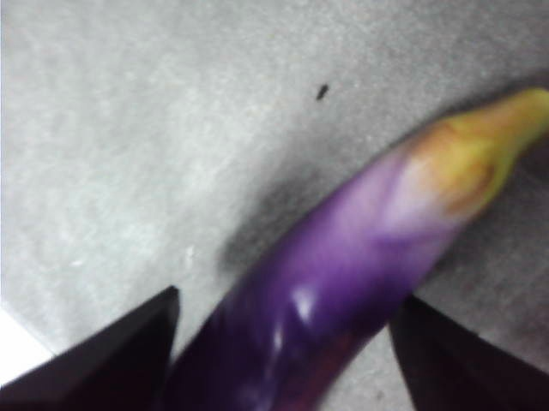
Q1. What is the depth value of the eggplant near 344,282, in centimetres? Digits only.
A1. 8.5

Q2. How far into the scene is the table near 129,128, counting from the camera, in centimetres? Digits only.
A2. 13.2

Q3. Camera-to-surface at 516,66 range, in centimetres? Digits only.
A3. 9.8

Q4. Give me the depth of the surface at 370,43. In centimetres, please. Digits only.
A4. 10.6

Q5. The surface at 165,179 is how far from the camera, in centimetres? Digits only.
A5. 13.2

